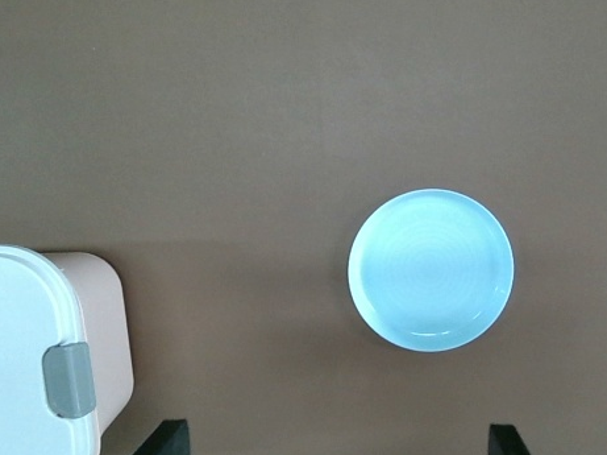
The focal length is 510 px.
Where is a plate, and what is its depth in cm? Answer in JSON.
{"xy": [431, 261], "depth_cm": 57.7}
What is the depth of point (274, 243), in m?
0.581
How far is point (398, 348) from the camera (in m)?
0.599
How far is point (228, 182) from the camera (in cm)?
57.1
